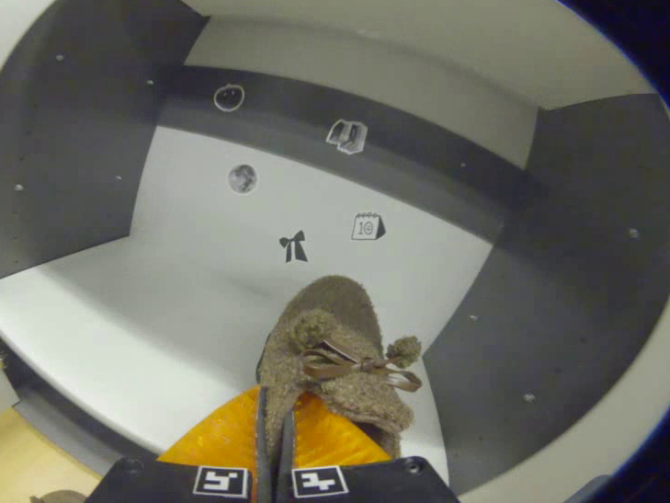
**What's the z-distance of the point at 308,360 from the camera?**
13.4 cm

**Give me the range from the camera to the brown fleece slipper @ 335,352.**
13.9 cm

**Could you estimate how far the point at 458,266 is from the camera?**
36.9 cm

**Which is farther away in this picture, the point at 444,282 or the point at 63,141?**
the point at 444,282

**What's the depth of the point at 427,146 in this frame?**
33.9 cm

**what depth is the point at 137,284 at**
29.1 cm

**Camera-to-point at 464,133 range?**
33.0 cm

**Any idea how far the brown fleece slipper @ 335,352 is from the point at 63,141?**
34.2 cm

